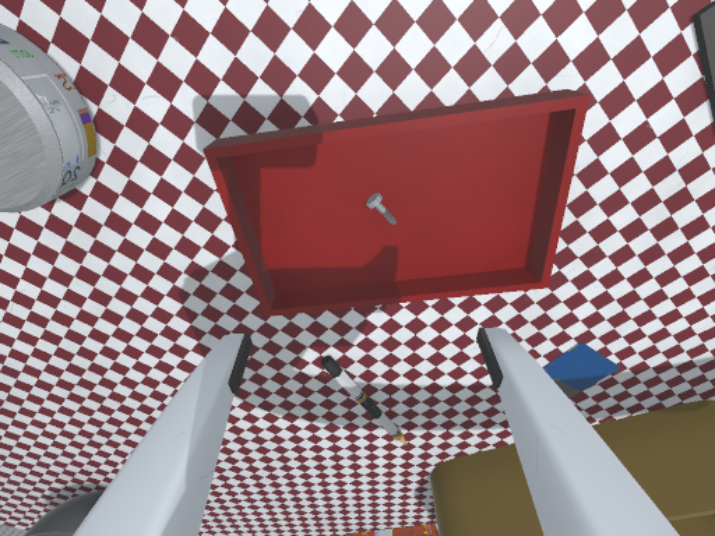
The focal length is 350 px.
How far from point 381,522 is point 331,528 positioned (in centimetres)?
7.1

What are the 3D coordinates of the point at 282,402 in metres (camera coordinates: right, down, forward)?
(-0.069, 0.124, 0.320)

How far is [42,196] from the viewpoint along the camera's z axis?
172 millimetres

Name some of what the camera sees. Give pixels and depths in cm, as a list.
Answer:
- tray [429,182]: 19.9 cm
- pencil [362,398]: 30.1 cm
- card [578,369]: 29.2 cm
- bin [640,441]: 31.3 cm
- bolt [380,207]: 20.1 cm

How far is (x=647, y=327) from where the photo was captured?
26.7cm

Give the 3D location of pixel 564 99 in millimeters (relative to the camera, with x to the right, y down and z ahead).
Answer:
(95, -77, 159)

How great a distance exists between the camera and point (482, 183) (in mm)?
200

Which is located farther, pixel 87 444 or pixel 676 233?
pixel 87 444

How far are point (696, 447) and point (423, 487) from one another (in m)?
0.26

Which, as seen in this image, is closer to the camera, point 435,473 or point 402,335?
point 402,335

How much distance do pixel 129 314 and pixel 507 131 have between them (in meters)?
0.28

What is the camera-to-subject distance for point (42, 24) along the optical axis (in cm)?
16.0

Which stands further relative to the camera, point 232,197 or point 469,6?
point 232,197

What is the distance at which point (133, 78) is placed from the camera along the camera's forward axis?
173 millimetres

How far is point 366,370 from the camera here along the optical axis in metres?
0.29

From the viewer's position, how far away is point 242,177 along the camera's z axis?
198mm

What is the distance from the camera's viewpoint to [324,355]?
0.28m

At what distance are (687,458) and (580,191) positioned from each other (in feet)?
0.87
